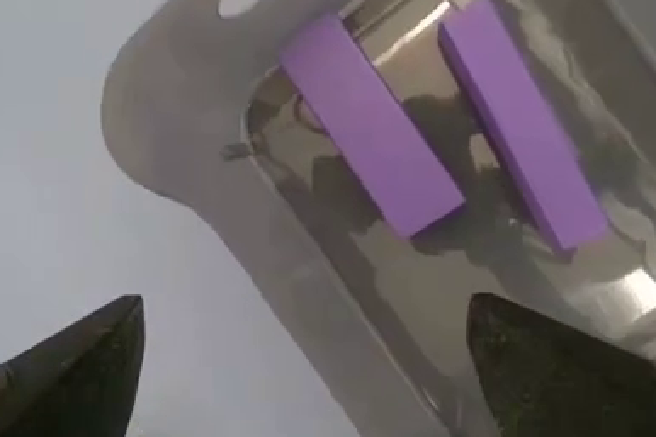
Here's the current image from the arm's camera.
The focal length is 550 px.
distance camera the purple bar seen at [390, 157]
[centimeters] 18.0 centimeters
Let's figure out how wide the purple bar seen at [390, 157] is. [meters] 0.023 meters
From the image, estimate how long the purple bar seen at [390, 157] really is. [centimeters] 7.6 centimeters
